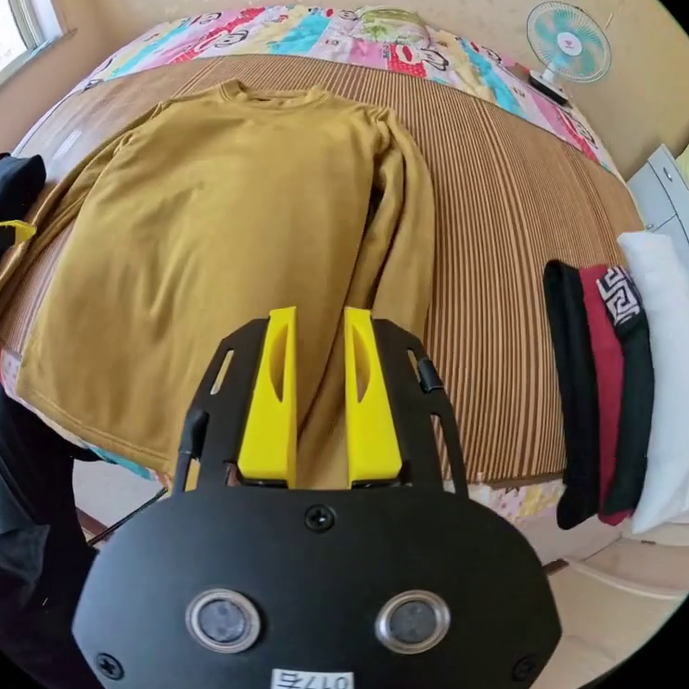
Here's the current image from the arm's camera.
Let me know whether pixel column 440, row 327 is farther from the camera than 67 cm. no
Let me know whether pixel column 93, row 386 is farther from the camera than 40 cm. no
Let me know whether pixel column 488, row 286 is farther from the camera than 20 cm. yes
Let me know whether pixel column 187, row 350 is farther from the camera than 17 cm. yes
Let me know whether pixel column 485, row 388 is farther from the camera than 20 cm. yes
Let me know whether pixel column 127, row 197 is farther from the camera than 20 cm. yes
